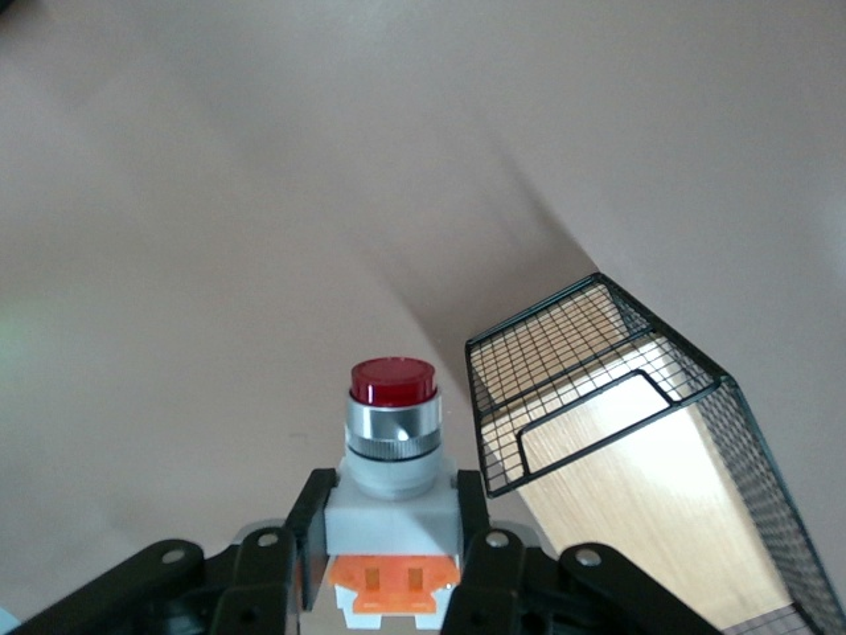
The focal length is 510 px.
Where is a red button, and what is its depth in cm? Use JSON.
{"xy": [386, 382], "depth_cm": 13.5}
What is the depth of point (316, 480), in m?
0.151
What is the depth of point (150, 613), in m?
0.098
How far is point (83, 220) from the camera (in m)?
0.515
